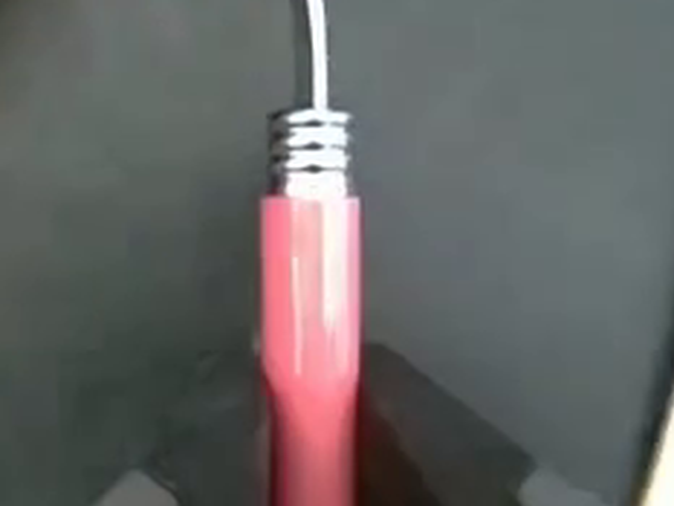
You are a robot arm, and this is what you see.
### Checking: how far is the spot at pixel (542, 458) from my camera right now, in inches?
Approx. 5.1 inches

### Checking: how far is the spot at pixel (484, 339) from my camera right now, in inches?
Approx. 5.0 inches

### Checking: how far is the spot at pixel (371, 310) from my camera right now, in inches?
Approx. 4.9 inches

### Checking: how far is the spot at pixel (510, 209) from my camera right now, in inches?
Approx. 5.0 inches

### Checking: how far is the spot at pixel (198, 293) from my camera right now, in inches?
Approx. 4.8 inches

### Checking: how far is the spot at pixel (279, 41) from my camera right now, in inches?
Approx. 4.8 inches

